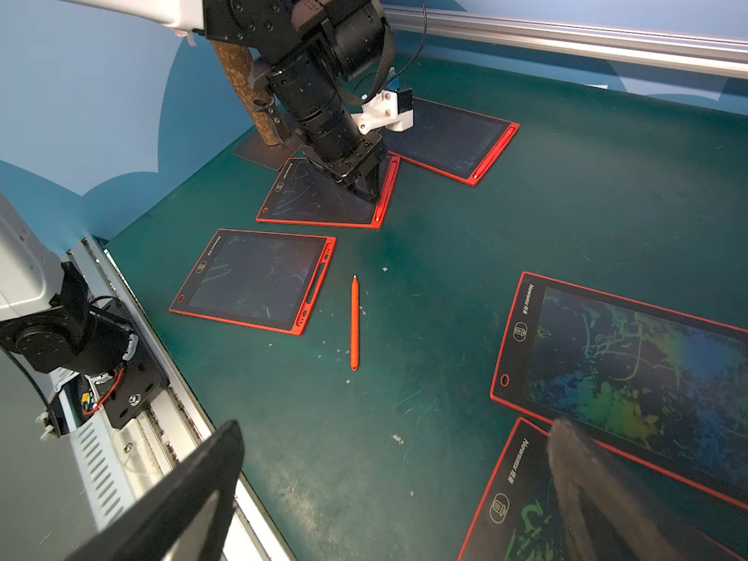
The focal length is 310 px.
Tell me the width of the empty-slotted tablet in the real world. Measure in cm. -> 14.8 centimetres
